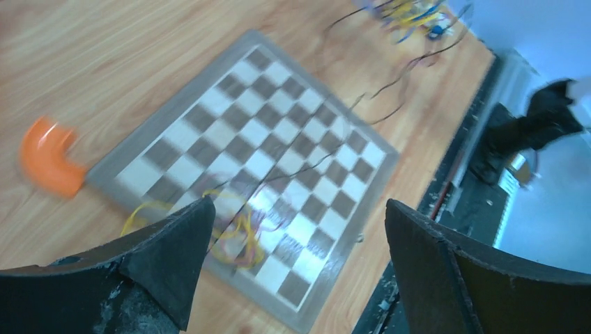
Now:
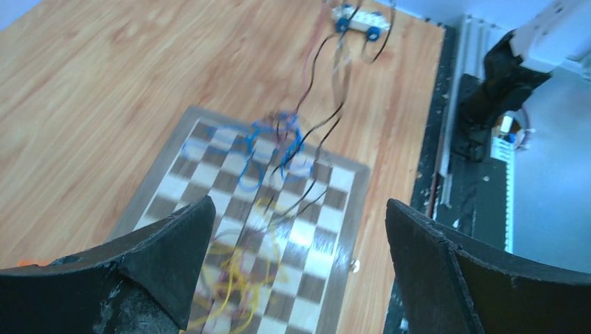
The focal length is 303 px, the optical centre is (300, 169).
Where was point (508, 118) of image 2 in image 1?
[521, 157]
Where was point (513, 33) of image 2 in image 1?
[569, 78]
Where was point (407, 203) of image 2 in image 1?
[415, 201]
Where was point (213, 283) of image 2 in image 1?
[232, 208]
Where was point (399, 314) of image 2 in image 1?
[382, 293]
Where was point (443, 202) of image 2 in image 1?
[448, 209]
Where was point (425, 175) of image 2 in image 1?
[438, 180]
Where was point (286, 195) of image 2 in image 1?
[320, 150]
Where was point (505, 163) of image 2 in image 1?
[507, 195]
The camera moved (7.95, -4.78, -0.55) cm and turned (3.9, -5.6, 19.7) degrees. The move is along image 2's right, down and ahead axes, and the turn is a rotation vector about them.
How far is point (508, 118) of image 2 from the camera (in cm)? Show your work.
Match in image 1: (521, 157)
Lens distortion: small
With the camera's turn undone = (521, 157) rotated by (-3.9, 5.6, -19.7) degrees = (552, 93)
Disparity in x = 552 - 508 = 44 px
Pixels from centre = 552 - 300 = 252 px
Depth = (focal length · move right - pixels from centre · move ahead) / disparity = (303 · 7.95 - 252 · (-0.55)) / 44 = (2408.85 - (-138.6)) / 44 = 2547.45 / 44 = 57.9 cm
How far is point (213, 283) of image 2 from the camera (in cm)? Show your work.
Match in image 1: (232, 208)
Lens distortion: small
With the camera's turn undone = (232, 208) rotated by (-3.9, 5.6, -19.7) degrees = (282, 244)
Disparity in x = 282 - 213 = 69 px
Pixels from centre = 282 - 300 = -18 px
Depth = (focal length · move right - pixels from centre · move ahead) / disparity = (303 · 7.95 - (-18) · (-0.55)) / 69 = (2408.85 - 9.9) / 69 = 2398.95 / 69 = 34.8 cm
